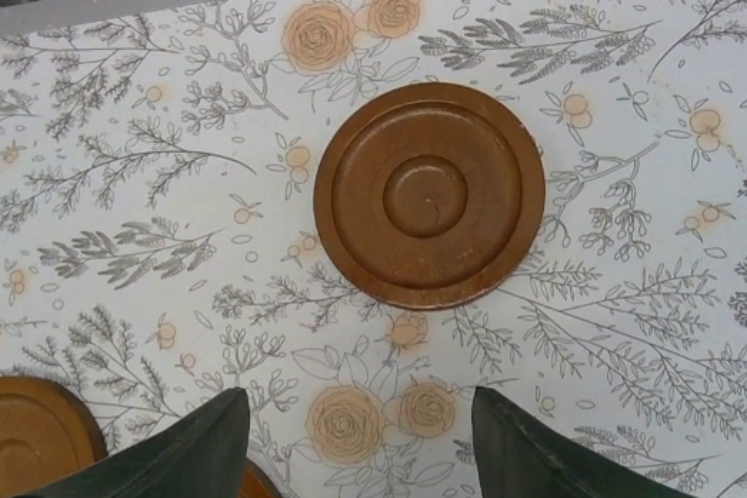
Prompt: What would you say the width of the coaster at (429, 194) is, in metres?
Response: 0.108 m.

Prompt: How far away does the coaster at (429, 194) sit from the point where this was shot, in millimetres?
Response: 269 mm.

